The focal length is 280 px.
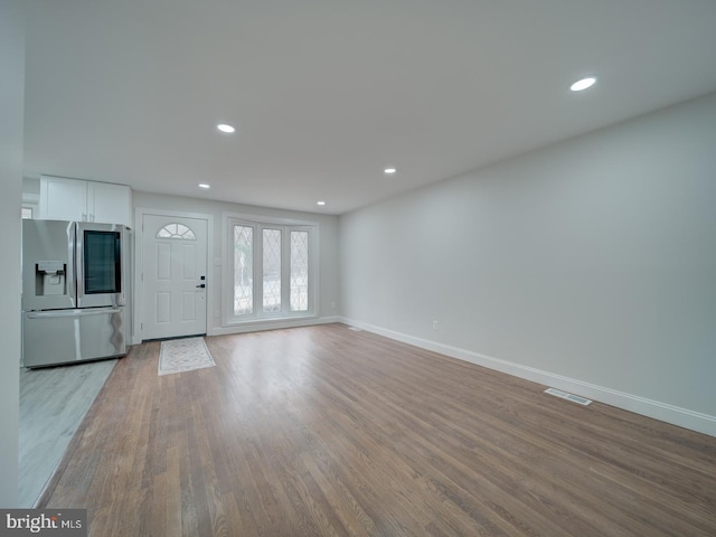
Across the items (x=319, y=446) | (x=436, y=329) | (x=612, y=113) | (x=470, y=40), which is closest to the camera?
(x=470, y=40)

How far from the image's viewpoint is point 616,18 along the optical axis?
1.50 m

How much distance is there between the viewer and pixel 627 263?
8.20 feet

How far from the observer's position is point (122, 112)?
234cm

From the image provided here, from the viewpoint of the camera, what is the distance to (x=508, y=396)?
2.75 m

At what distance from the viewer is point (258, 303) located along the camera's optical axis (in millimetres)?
5758

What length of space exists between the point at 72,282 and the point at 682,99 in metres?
6.72

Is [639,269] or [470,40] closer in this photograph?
[470,40]

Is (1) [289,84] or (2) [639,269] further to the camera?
(2) [639,269]

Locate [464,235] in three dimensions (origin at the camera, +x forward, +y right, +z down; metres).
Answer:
(3.84, 1.47, -0.46)

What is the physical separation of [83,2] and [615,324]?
4.33 meters

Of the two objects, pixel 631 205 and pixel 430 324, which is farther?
pixel 430 324

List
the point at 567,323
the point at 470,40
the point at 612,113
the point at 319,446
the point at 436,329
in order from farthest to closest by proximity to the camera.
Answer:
1. the point at 436,329
2. the point at 567,323
3. the point at 612,113
4. the point at 319,446
5. the point at 470,40

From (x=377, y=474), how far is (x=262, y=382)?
1.82 metres

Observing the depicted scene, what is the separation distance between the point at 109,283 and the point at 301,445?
12.7ft

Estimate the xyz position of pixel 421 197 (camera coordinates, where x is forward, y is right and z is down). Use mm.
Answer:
(4492, 1019, -1146)

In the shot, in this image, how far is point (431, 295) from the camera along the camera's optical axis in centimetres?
431

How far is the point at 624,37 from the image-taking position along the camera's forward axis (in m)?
1.62

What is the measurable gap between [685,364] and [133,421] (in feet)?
14.7

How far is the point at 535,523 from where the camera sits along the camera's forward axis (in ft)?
4.54

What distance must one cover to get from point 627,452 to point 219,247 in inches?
231

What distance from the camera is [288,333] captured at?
5430mm

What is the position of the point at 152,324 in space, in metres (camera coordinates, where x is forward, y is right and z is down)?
(4.74, -3.50, 0.96)
